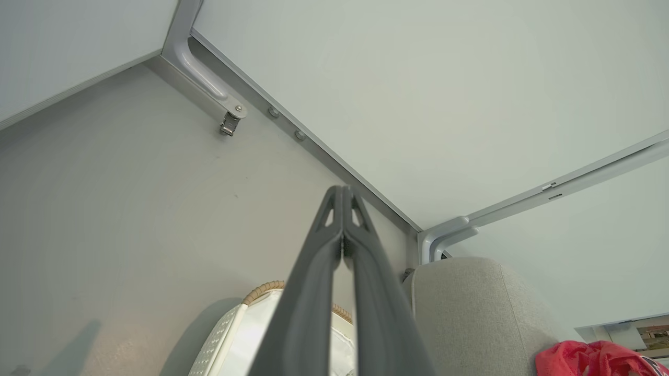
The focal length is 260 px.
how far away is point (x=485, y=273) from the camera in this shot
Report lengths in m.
Point (x=485, y=273) sits 0.51 metres from the camera.
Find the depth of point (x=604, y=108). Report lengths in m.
The distance from the camera to point (x=604, y=108) is 0.56 metres.
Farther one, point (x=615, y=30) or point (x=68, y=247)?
Of point (x=615, y=30) and point (x=68, y=247), the one sitting further away is point (x=615, y=30).
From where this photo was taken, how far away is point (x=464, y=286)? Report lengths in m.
Looking through the camera, point (x=464, y=286) is about 0.49 metres away.
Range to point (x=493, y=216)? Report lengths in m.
Point (x=493, y=216) lies at roughly 0.82 metres from the camera.
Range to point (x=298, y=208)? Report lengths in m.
The camera sees point (x=298, y=208) at a depth of 0.63 metres.
